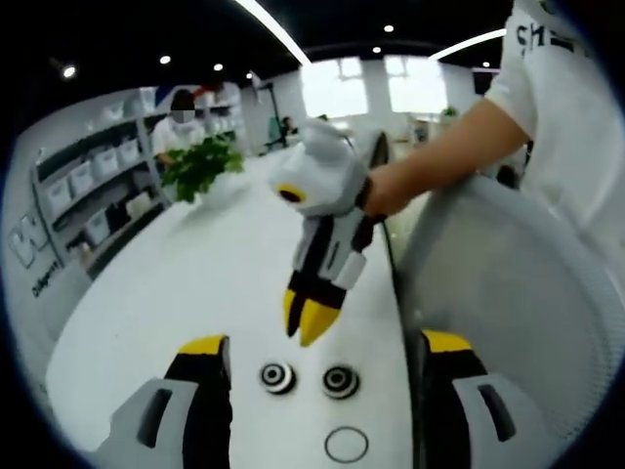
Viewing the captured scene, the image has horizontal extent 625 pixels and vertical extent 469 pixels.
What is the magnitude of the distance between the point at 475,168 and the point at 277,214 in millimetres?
508

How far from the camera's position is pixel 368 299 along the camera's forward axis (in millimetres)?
290

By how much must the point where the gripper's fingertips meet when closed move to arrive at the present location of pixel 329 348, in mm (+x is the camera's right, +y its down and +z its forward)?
(10, 78, 121)

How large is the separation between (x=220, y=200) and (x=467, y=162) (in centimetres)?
82.8

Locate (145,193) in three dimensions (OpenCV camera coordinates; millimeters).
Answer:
(-2065, -545, 1770)

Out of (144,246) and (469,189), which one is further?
(144,246)

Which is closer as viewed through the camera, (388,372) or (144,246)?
(388,372)

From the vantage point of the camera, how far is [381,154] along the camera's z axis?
923 mm

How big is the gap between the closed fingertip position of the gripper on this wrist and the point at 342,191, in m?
0.107

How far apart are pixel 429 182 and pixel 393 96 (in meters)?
5.142

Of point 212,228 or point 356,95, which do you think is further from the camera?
point 356,95

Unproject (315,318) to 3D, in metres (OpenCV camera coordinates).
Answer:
(-0.003, 0.067, 0.169)

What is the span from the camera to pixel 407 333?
0.253 m

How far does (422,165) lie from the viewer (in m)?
0.202

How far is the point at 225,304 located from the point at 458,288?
14.17 inches

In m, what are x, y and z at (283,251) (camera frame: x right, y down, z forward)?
(-0.074, 0.024, 0.430)

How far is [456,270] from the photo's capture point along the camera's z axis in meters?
0.209

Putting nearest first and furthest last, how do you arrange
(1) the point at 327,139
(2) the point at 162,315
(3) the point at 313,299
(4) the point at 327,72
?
(1) the point at 327,139
(3) the point at 313,299
(2) the point at 162,315
(4) the point at 327,72

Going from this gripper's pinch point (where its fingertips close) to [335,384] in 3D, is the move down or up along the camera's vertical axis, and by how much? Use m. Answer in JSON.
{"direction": "down", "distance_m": 0.093}

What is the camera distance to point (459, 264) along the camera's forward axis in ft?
0.676

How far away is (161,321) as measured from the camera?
30.4cm

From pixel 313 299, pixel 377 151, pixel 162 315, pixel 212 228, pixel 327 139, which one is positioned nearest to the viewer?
pixel 327 139

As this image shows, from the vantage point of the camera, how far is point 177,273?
1.439 feet

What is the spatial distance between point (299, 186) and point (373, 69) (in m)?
5.361

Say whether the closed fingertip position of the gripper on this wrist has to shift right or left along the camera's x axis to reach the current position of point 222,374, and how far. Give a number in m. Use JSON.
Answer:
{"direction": "left", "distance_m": 0.046}

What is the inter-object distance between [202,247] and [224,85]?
441.4 centimetres

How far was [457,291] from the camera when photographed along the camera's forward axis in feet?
0.654
